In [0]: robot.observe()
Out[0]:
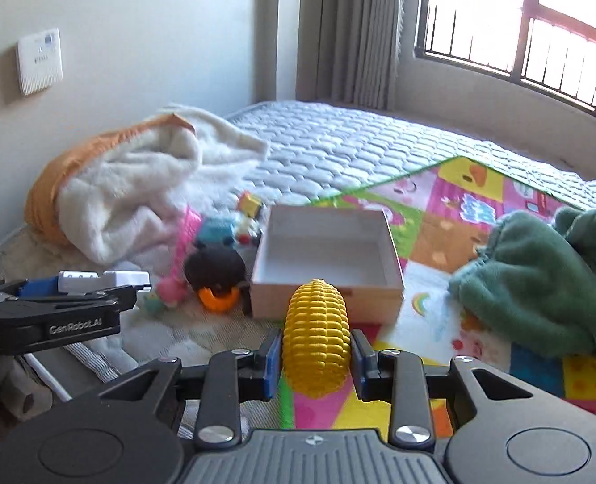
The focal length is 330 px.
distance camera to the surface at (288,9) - 139.7 centimeters.
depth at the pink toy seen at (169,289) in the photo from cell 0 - 45.3 centimeters.
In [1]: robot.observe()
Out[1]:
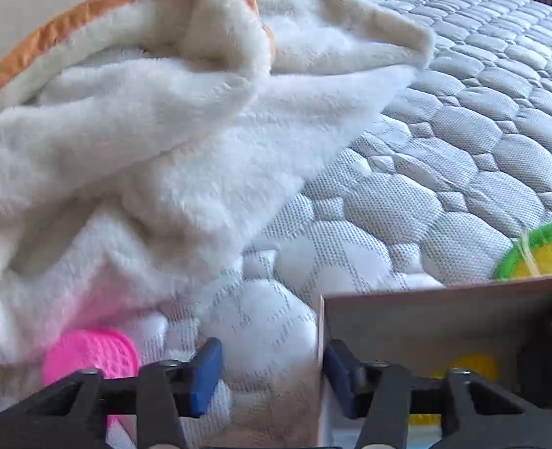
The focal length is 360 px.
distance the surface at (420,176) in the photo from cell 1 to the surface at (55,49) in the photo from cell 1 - 31.6 centimeters.
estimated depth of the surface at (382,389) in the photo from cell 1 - 7.7 centimeters.
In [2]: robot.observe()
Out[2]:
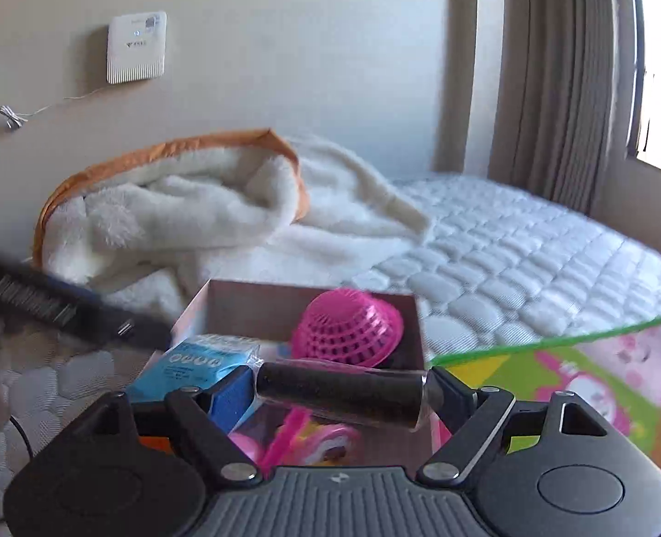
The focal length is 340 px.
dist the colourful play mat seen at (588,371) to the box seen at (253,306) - 36.4 centimeters.
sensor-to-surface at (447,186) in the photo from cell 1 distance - 28.1 centimeters.
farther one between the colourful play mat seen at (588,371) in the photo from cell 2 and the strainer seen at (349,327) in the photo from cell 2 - The colourful play mat.
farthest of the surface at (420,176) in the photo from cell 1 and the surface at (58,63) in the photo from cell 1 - The surface at (420,176) in the photo from cell 1.
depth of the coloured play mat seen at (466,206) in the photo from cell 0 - 74.2 centimeters.
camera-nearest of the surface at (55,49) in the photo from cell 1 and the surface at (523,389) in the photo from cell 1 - The surface at (523,389) in the photo from cell 1.
